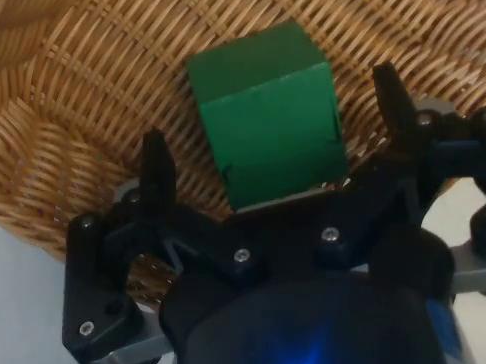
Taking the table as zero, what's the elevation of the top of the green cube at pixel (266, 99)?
6.8 cm
